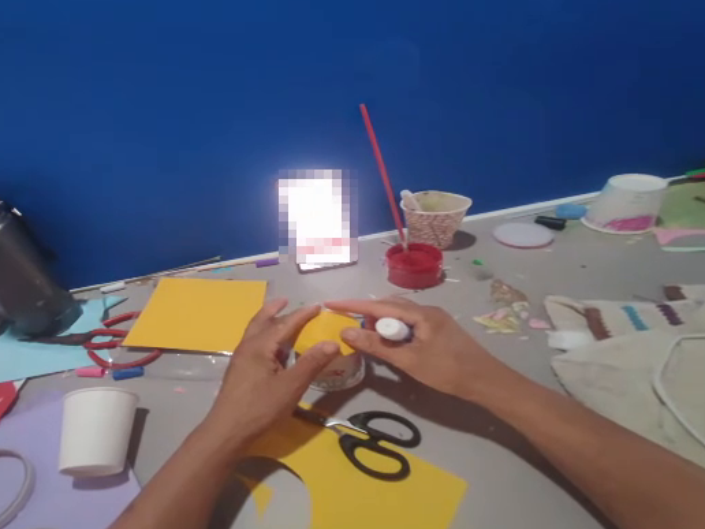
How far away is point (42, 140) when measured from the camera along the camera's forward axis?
2.833ft

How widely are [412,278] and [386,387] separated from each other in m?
0.18

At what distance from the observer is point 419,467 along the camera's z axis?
36.6cm

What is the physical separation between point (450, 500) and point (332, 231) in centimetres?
37.8

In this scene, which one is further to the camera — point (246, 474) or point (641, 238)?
point (641, 238)

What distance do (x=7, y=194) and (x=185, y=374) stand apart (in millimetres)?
867

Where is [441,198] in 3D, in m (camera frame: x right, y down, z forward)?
(0.109, -0.114, 0.605)

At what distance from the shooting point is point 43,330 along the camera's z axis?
45.9 cm

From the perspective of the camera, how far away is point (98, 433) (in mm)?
322

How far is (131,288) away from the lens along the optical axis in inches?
21.44

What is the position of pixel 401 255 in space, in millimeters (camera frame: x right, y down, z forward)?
(55, -15, 550)

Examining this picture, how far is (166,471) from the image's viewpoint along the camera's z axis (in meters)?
0.28

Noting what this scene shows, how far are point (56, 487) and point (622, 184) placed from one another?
716 millimetres

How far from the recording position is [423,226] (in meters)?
0.58

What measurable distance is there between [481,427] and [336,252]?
29.7cm

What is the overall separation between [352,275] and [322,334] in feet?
0.66

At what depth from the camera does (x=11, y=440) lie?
34.3 centimetres

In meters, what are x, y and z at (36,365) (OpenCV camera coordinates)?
(-0.351, 0.157, 0.423)

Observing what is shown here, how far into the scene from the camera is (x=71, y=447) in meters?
0.32
